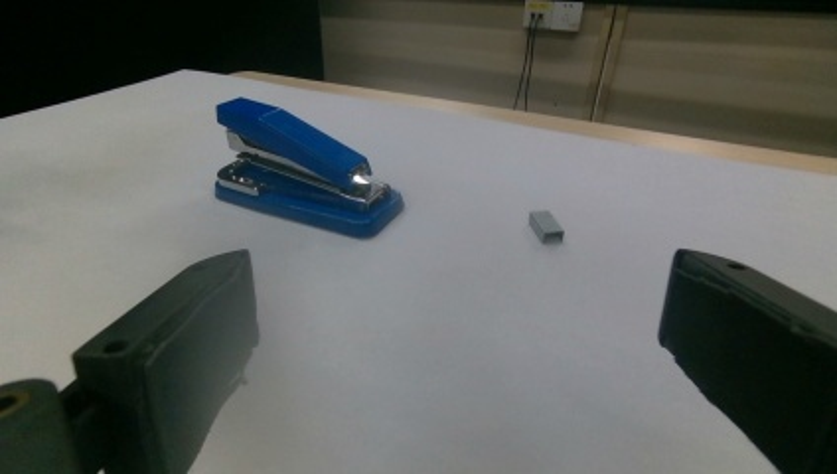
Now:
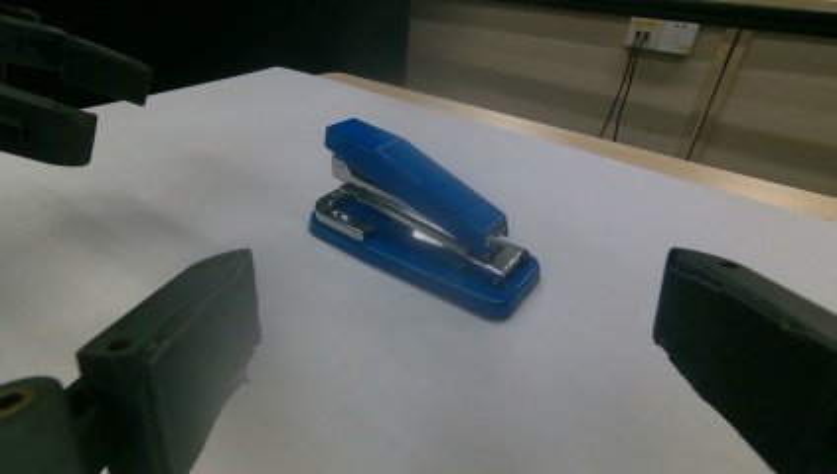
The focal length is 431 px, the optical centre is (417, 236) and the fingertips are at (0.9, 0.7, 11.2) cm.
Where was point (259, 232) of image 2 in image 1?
[170, 203]
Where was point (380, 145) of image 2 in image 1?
[261, 114]
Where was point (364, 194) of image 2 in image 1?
[257, 159]
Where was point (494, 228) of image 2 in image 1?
[356, 167]
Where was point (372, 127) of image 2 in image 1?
[256, 103]
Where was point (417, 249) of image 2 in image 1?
[302, 195]
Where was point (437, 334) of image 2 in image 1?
[318, 253]
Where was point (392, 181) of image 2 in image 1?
[275, 143]
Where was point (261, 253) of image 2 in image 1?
[172, 218]
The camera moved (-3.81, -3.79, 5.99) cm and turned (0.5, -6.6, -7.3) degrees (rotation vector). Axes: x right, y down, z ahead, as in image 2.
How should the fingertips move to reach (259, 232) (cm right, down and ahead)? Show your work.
Match in image 1: (170, 203)
Lens distortion: small
With the camera's turn undone = (170, 203) rotated by (-0.5, 6.6, 7.3) degrees = (238, 182)
Shift in y = 182 − 232 = -50 px
Pixels from centre = 182 − 236 = -54 px
Depth = (focal length × move down − pixels from centre × move ahead) / shift = (431 × (-3.79) − (-54) × 5.99) / (-50) = (-1633.49 − (-323.46)) / (-50) = -1310.03 / (-50) = 26.2 cm
Right of the camera = (x − centre x) × depth / focal length = (259 − 417) × 26.2 / 431 = -9.6 cm
Down from the camera = (y − centre y) × depth / focal length = (232 − 236) × 26.2 / 431 = -0.2 cm
From the fingertips = (right, down, depth) − fingertips = (-9.6, -0.2, 26.2) − (0.9, 0.7, 11.2) = (-10.5, -0.9, 15.0) cm
Between the fingers? no
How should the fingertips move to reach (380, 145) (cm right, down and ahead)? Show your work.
Match in image 1: (261, 114)
Lens distortion: small
With the camera's turn undone = (261, 114) rotated by (-0.5, 6.6, 7.3) degrees = (331, 107)
Shift in x = 331 − 380 = -49 px
Pixels from centre = 331 − 417 = -86 px
Depth = (focal length × move right − pixels from centre × move ahead) / shift = (431 × (-3.81) − (-86) × 5.99) / (-49) = (-1642.11 − (-515.14)) / (-49) = -1126.97 / (-49) = 23.0 cm
Right of the camera = (x − centre x) × depth / focal length = (380 − 417) × 23.0 / 431 = -2.0 cm
Down from the camera = (y − centre y) × depth / focal length = (145 − 236) × 23.0 / 431 = -4.9 cm
From the fingertips = (right, down, depth) − fingertips = (-2.0, -4.9, 23.0) − (0.9, 0.7, 11.2) = (-2.9, -5.6, 11.8) cm
Between the fingers? no
